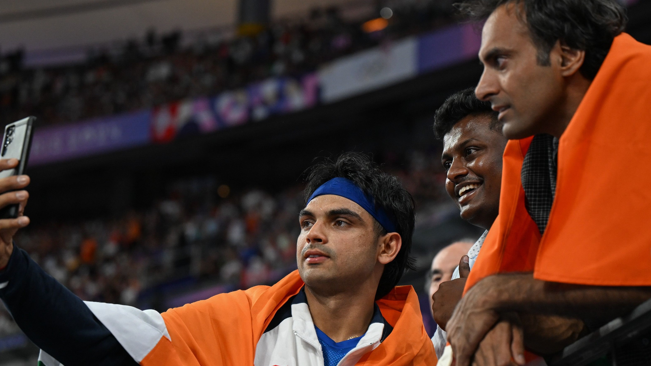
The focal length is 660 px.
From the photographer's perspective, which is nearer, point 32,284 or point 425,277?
point 32,284

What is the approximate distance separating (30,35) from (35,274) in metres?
22.8

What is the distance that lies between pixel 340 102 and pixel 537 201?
44.5ft

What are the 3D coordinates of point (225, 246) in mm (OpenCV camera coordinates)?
(-1983, 1249, 13199)

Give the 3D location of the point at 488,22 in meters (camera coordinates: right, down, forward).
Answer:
(0.42, -0.42, 1.72)

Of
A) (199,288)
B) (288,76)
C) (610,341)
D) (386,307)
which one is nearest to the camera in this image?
(610,341)

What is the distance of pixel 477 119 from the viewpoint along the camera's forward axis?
8.51ft

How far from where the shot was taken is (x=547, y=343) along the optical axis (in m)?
1.56

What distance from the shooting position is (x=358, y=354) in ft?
7.97

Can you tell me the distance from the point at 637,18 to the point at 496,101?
11.4 metres

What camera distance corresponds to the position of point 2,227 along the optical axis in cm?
172

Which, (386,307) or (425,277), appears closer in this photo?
(386,307)

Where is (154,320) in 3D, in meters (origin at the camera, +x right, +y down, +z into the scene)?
(-0.57, 0.46, 2.24)

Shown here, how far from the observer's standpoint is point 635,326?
129 centimetres

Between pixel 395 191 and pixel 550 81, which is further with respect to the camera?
pixel 395 191

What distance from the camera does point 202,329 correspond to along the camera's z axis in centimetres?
235

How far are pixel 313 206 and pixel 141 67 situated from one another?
17445 mm

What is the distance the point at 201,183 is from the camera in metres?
19.3

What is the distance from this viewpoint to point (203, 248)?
43.4 ft

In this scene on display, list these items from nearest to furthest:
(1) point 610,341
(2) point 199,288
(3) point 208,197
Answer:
(1) point 610,341, (2) point 199,288, (3) point 208,197

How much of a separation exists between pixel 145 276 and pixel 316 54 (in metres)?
6.40

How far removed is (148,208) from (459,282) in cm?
1821

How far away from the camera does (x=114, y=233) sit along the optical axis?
16.4 meters
